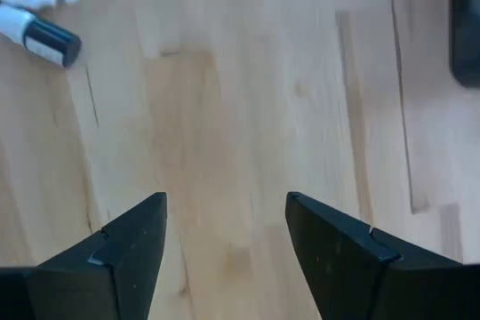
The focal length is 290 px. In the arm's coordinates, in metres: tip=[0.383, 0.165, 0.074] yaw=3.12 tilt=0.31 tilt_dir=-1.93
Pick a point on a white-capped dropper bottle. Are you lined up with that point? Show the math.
White-capped dropper bottle: at (45, 39)
Going straight down, the gripper lands at: (209, 178)
Offset right in the image ≈ -0.091 m
Offset up in the image ≈ 0.078 m
Image right, in the arm's axes = (cos(yaw), sin(yaw)) = (cos(3.12), sin(3.12)) = (-1.000, 0.022)
Image up, in the arm's axes = (-sin(yaw), cos(yaw)) = (-0.022, -1.000)
Move = offset right * image right + offset up * image up = -0.091 * (-1.000, 0.022) + 0.078 * (-0.022, -1.000) = (0.089, -0.080) m
Goal = tip + move = (0.383, 0.165) + (0.089, -0.080) = (0.472, 0.085) m
Length of the move = sqrt(0.089^2 + (-0.080)^2) = 0.120 m
Lined up (within 0.02 m)? 0.120 >= 0.02, so no
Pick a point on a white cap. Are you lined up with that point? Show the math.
White cap: at (10, 19)
Going straight down, the gripper lands at: (209, 178)
Offset right in the image ≈ -0.108 m
Offset up in the image ≈ 0.088 m
Image right, in the arm's axes = (cos(yaw), sin(yaw)) = (cos(3.12), sin(3.12)) = (-1.000, 0.022)
Image up, in the arm's axes = (-sin(yaw), cos(yaw)) = (-0.022, -1.000)
Move = offset right * image right + offset up * image up = -0.108 * (-1.000, 0.022) + 0.088 * (-0.022, -1.000) = (0.106, -0.090) m
Goal = tip + move = (0.383, 0.165) + (0.106, -0.090) = (0.489, 0.075) m
Length of the move = sqrt(0.106^2 + (-0.090)^2) = 0.139 m
Lined up (within 0.02 m)? 0.139 >= 0.02, so no
